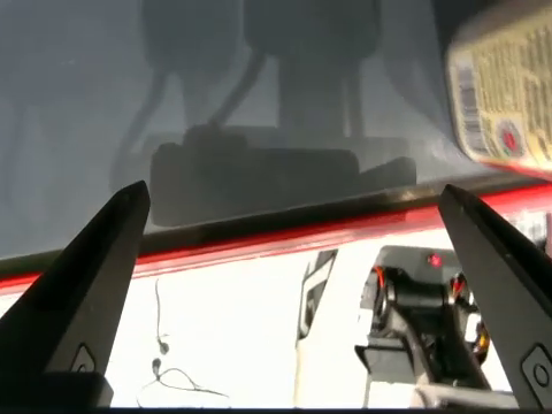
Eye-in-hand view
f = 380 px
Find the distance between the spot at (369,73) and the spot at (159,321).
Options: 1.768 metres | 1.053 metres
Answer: 1.053 metres
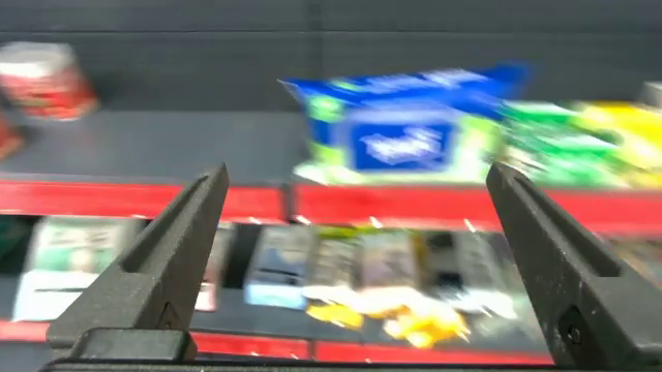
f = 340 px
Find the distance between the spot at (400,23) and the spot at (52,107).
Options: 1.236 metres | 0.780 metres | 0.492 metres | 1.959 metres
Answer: 0.492 metres
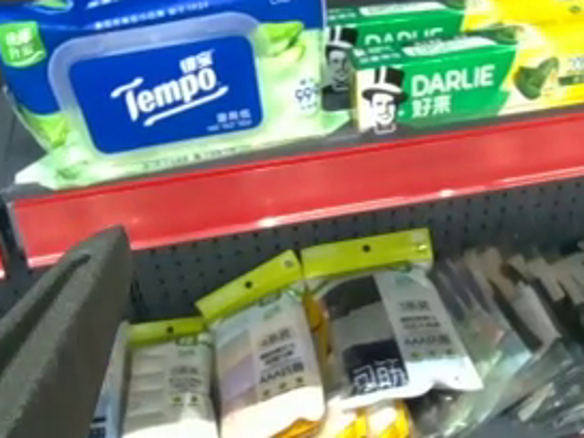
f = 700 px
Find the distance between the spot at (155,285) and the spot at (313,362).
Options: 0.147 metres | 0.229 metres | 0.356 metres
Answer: 0.229 metres
